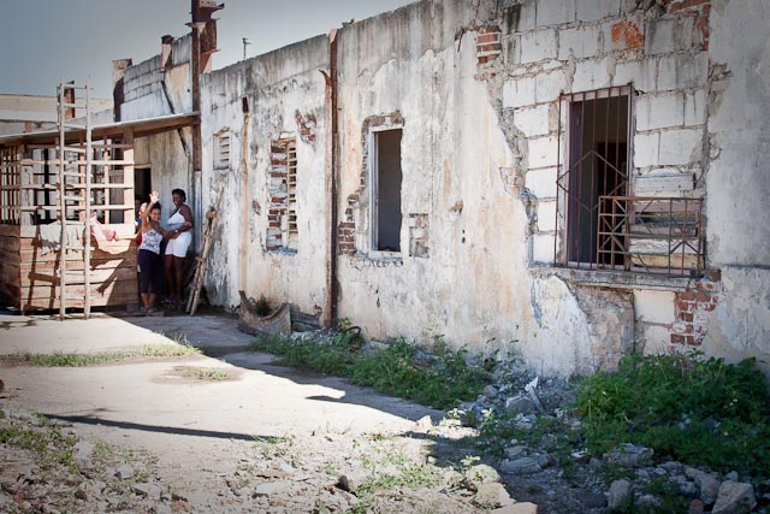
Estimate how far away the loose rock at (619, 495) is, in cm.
538.7
